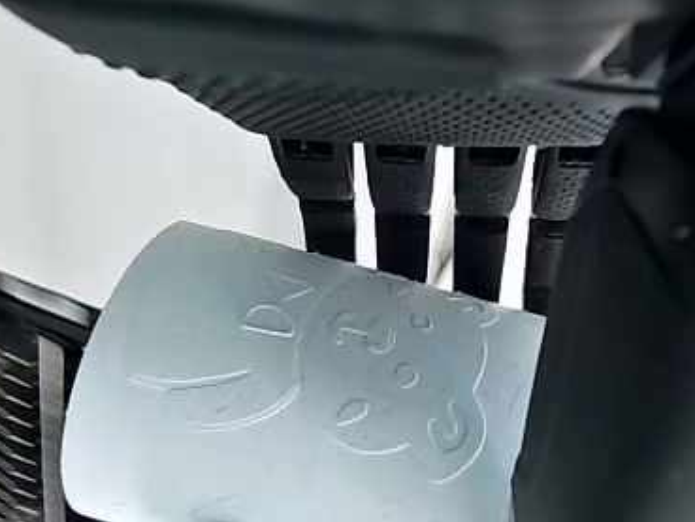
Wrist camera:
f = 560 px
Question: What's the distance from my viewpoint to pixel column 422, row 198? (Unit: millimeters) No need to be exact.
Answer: About 151 millimetres

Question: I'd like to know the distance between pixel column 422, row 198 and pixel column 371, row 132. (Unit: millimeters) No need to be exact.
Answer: About 60 millimetres

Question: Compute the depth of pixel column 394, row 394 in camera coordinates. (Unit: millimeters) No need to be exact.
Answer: About 106 millimetres

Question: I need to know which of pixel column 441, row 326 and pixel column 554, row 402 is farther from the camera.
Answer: Pixel column 441, row 326

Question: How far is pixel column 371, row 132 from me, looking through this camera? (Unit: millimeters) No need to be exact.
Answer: About 94 millimetres

